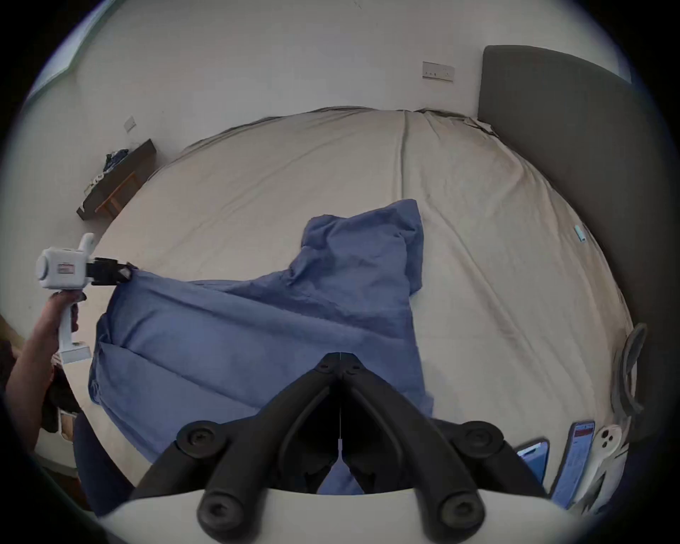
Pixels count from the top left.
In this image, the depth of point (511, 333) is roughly 7.0 in.
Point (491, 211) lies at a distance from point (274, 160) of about 21.4 in.
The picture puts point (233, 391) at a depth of 7.1 in.
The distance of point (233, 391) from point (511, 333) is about 13.1 in.
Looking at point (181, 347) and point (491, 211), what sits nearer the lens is point (181, 347).
